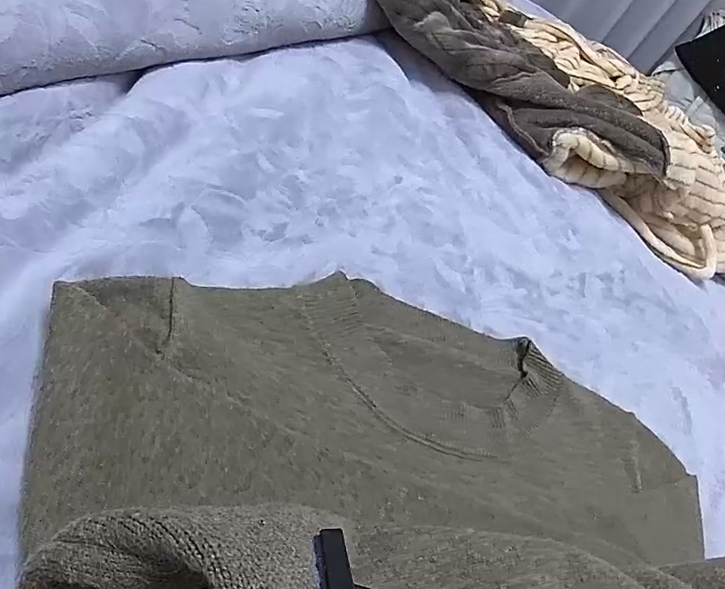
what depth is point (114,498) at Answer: roughly 19.1 centimetres
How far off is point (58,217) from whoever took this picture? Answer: roughly 27.1 centimetres
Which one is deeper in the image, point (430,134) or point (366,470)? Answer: point (430,134)
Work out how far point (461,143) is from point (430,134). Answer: roughly 4.0 centimetres
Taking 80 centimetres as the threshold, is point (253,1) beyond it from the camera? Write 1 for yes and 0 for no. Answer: 0
